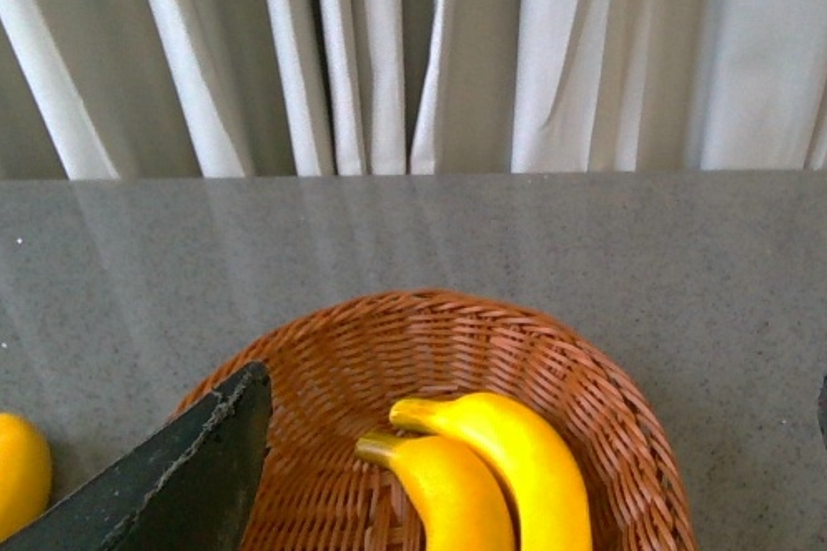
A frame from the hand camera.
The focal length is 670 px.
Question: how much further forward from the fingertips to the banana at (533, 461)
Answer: 0.136 metres

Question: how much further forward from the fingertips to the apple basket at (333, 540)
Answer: 0.124 metres

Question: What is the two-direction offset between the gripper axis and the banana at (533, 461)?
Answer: right by 0.011 metres, down by 0.173 metres

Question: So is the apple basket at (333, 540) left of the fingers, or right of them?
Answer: left

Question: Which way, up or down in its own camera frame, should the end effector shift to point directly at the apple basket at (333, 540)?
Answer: down

